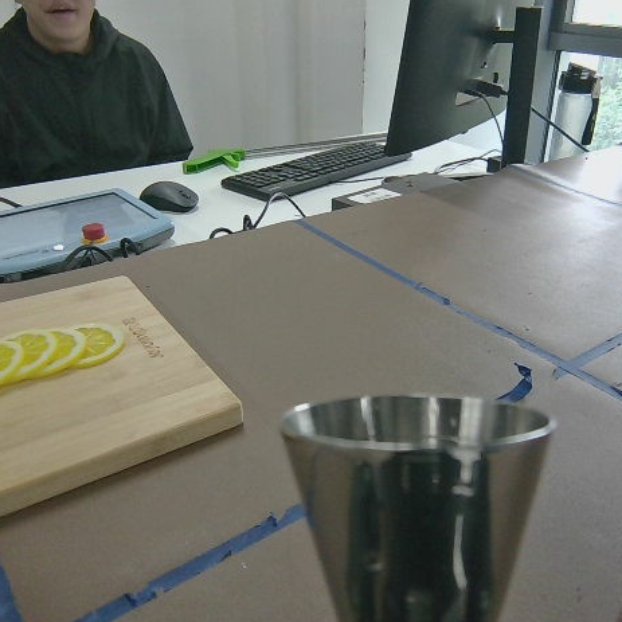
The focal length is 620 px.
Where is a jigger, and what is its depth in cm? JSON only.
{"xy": [418, 484], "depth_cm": 9.9}
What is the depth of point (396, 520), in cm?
10.0
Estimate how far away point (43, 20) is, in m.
1.339
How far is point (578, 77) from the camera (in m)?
1.156
